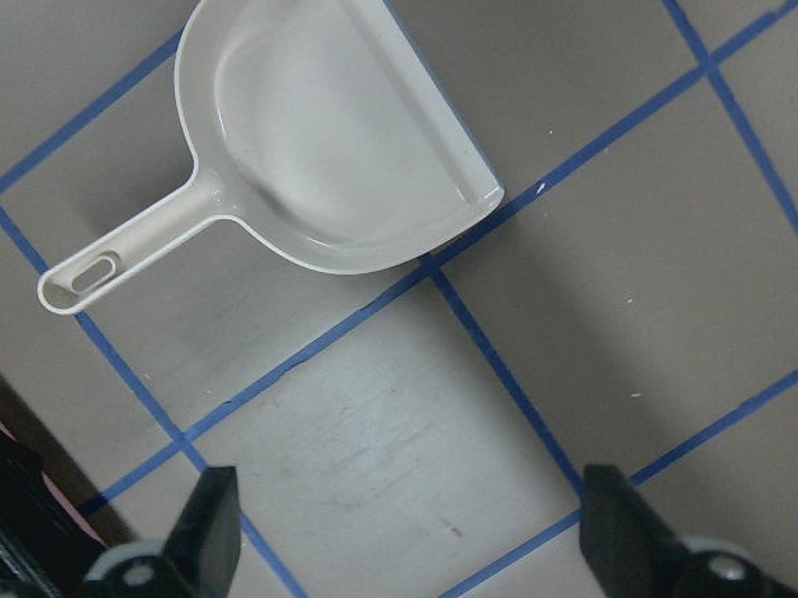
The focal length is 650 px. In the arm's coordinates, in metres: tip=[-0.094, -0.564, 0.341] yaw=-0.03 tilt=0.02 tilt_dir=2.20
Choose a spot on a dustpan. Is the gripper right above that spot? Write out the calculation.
Dustpan: at (328, 142)
Going straight down, the gripper lands at: (396, 289)
Gap right in the image ≈ -0.048 m
Gap up in the image ≈ 0.109 m
Image right, in the arm's axes = (cos(yaw), sin(yaw)) = (cos(-0.03), sin(-0.03)) = (1.000, -0.030)
Image up, in the arm's axes = (-sin(yaw), cos(yaw)) = (0.030, 1.000)
Move = gap right · image right + gap up · image up = -0.048 · (1.000, -0.030) + 0.109 · (0.030, 1.000) = (-0.045, 0.110) m
Target = tip + move = (-0.094, -0.564) + (-0.045, 0.110) = (-0.139, -0.454) m
Length of the move = √((-0.045)² + 0.110²) = 0.119 m
Lined up (within 0.02 m)? 0.119 ≥ 0.02, so no
